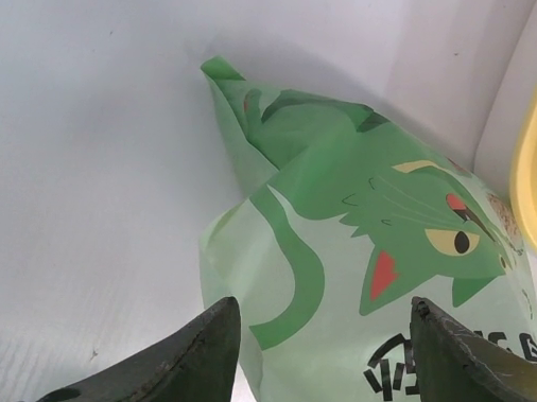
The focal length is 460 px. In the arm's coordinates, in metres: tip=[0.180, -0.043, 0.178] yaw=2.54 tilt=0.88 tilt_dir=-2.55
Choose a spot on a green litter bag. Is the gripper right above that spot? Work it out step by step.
Green litter bag: pixel (368, 226)
Going straight down, the gripper lands at: (274, 285)
Offset right in the image: about 0.048 m
Offset up in the image: about 0.026 m
Image right, in the arm's axes = (cos(yaw), sin(yaw)) = (cos(2.54), sin(2.54)) = (-0.824, 0.566)
Image up, in the arm's axes = (-sin(yaw), cos(yaw)) = (-0.566, -0.824)
Move = offset right * image right + offset up * image up = 0.048 * (-0.824, 0.566) + 0.026 * (-0.566, -0.824) = (-0.054, 0.006) m
Target = tip + move = (0.180, -0.043) + (-0.054, 0.006) = (0.126, -0.037) m
Distance to move = sqrt((-0.054)^2 + 0.006^2) = 0.054 m
Lined up (within 0.02 m)? 0.054 >= 0.02, so no
